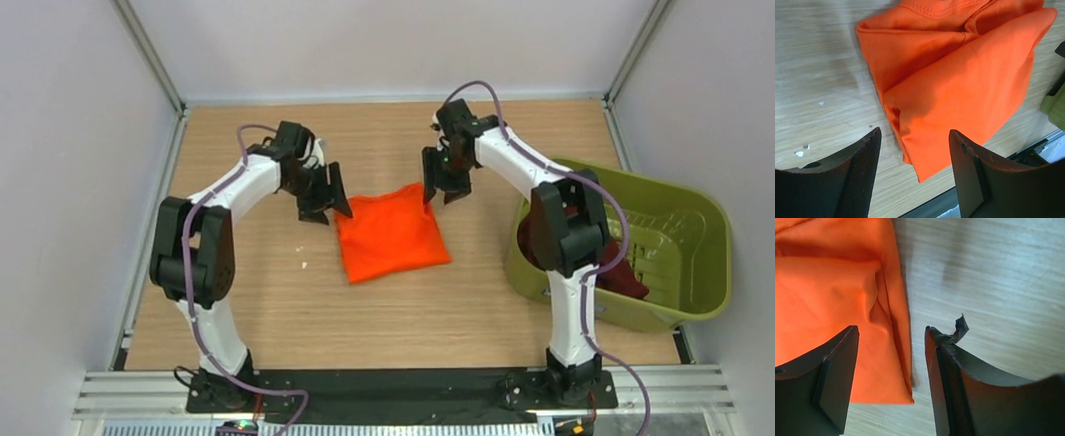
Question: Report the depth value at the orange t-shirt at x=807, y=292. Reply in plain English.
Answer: Its depth is about 6.2 inches.

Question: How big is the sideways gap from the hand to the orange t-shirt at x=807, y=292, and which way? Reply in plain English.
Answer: My estimate is 2.3 inches left.

